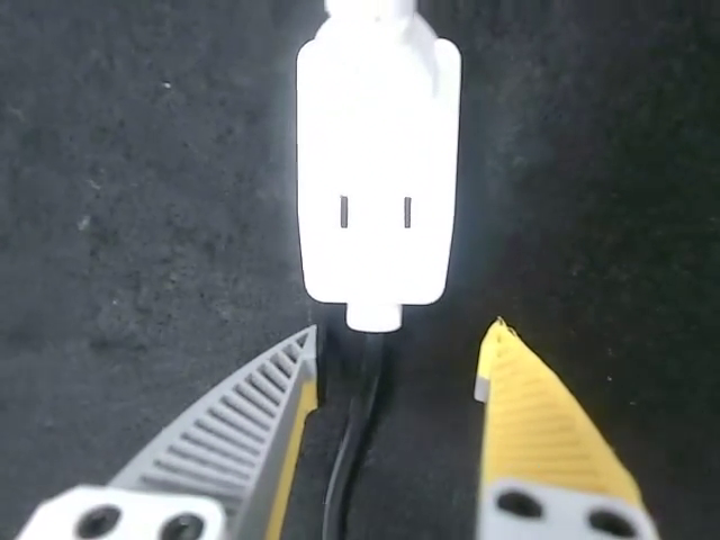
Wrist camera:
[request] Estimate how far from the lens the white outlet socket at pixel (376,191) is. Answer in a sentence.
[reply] The white outlet socket at pixel (376,191) is at a depth of 9.0 cm.
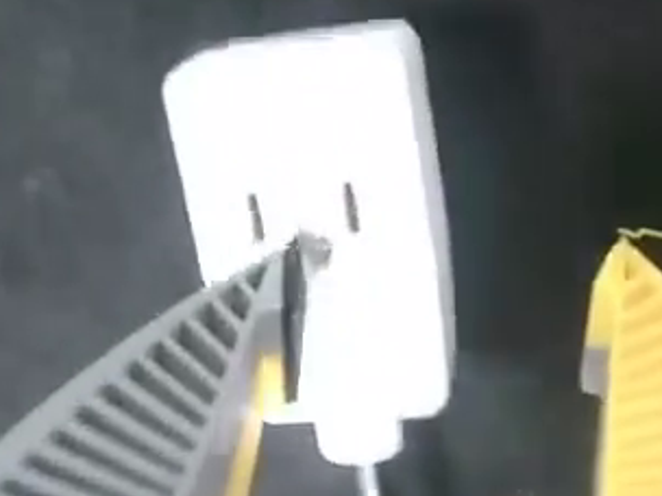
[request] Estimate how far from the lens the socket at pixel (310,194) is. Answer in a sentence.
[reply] The socket at pixel (310,194) is at a depth of 11.7 cm.
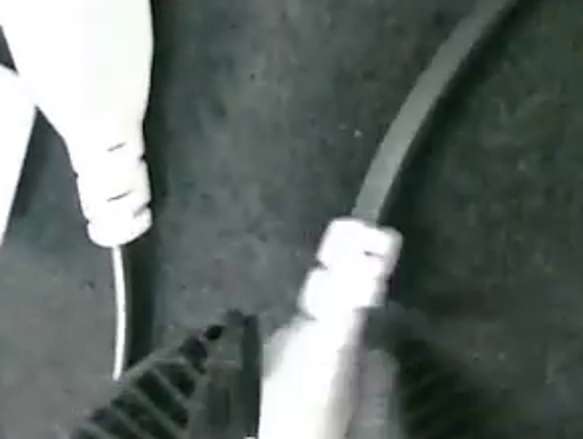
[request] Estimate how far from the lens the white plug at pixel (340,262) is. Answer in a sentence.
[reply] The white plug at pixel (340,262) is at a depth of 11.9 cm.
